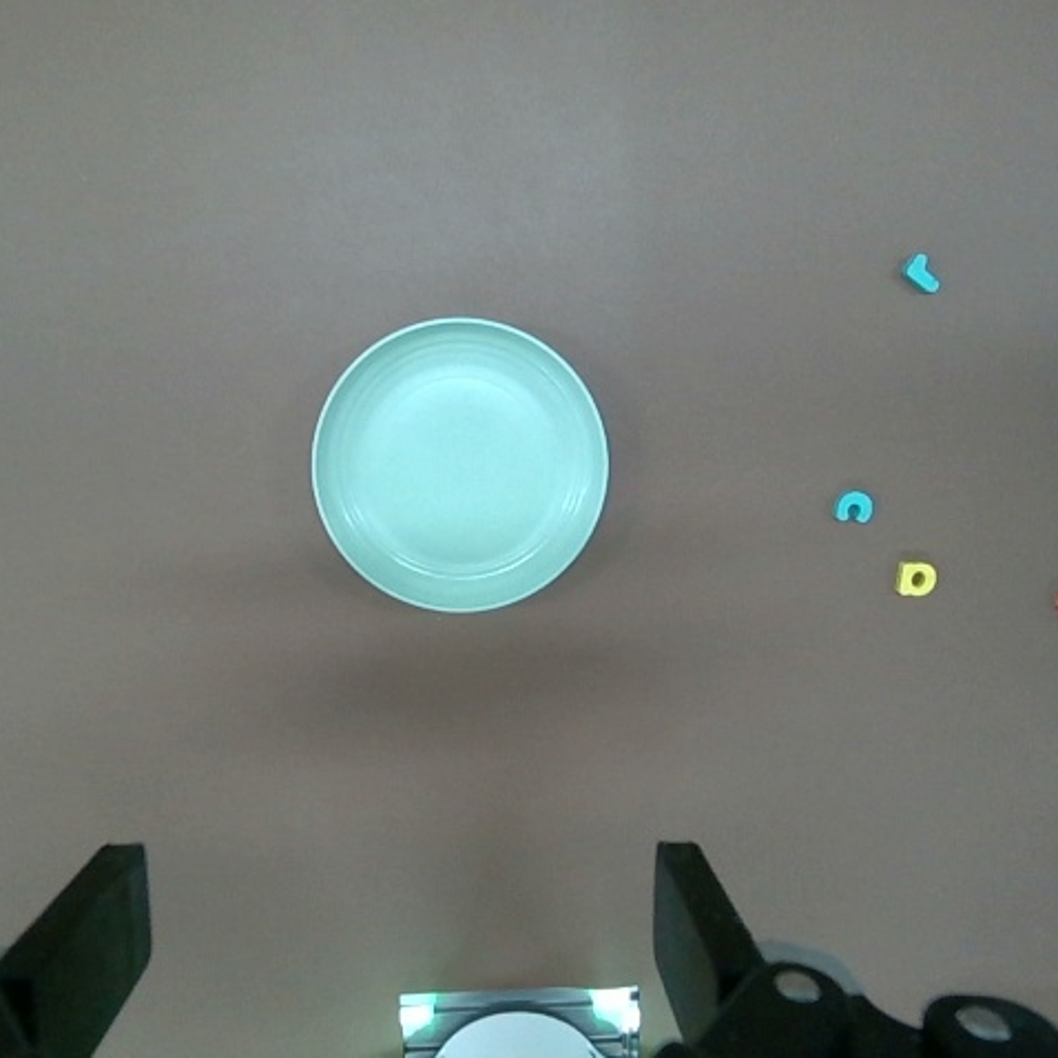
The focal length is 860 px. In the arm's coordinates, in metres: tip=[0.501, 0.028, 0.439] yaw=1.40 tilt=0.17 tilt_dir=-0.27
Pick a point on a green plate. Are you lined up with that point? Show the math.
Green plate: at (459, 439)
Spot straight below the gripper: (453, 466)
Gap right in the picture ~ 0.004 m
Gap up in the picture ~ 0.018 m
Picture right, in the arm's axes = (cos(yaw), sin(yaw)) = (cos(1.40), sin(1.40)) = (0.170, 0.985)
Picture up, in the arm's axes = (-sin(yaw), cos(yaw)) = (-0.985, 0.170)
Move = gap right * picture right + gap up * picture up = 0.004 * (0.170, 0.985) + 0.018 * (-0.985, 0.170) = (-0.017, 0.007) m
New position = tip + move = (0.501, 0.028) + (-0.017, 0.007) = (0.484, 0.035) m
Distance to move = sqrt((-0.017)**2 + 0.007**2) = 0.018 m
Lined up (within 0.02 m)? 0.018 < 0.02, so yes
